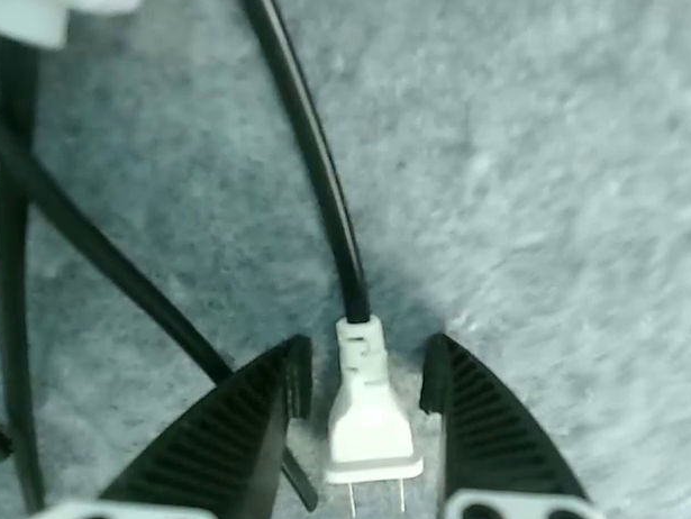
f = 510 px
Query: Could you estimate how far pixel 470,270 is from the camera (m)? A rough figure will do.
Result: 0.11 meters
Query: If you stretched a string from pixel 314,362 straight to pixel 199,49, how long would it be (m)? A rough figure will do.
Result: 0.07 meters
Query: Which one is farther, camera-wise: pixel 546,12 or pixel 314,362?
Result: pixel 314,362
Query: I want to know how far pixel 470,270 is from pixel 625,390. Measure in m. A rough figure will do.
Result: 0.05 meters
